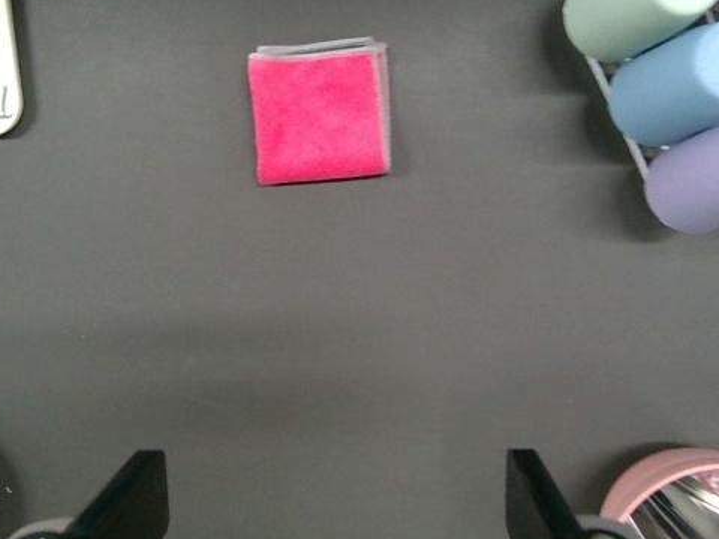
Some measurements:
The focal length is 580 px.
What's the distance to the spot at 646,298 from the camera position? Depth: 55.4 centimetres.
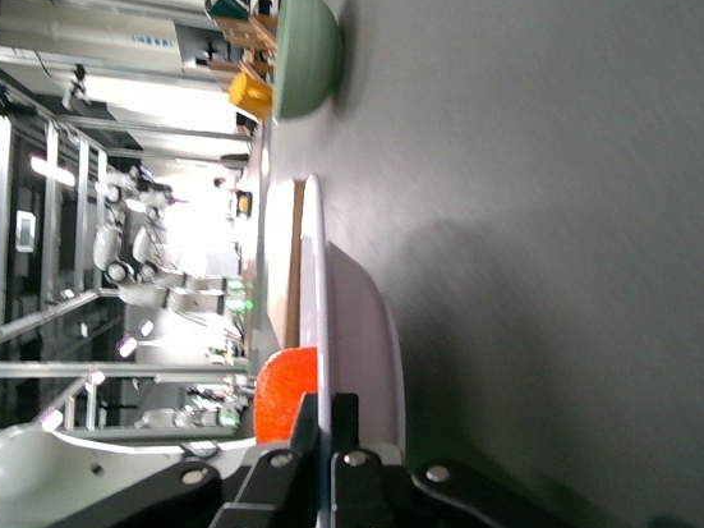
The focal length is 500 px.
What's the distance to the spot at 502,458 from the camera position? Depth: 16.6 centimetres.
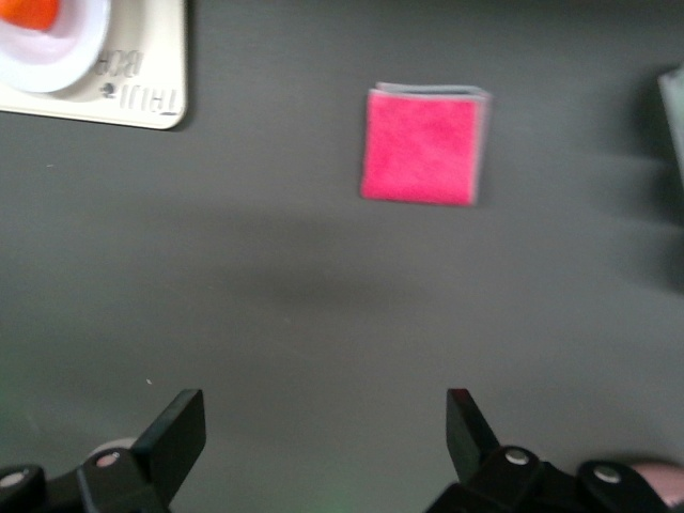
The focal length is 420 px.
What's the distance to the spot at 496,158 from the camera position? Depth: 44.4 centimetres.
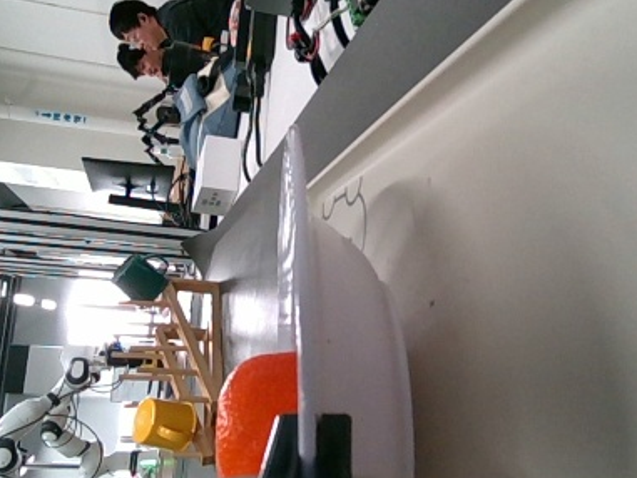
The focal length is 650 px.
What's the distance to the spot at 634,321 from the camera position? Depth: 13.3 centimetres.
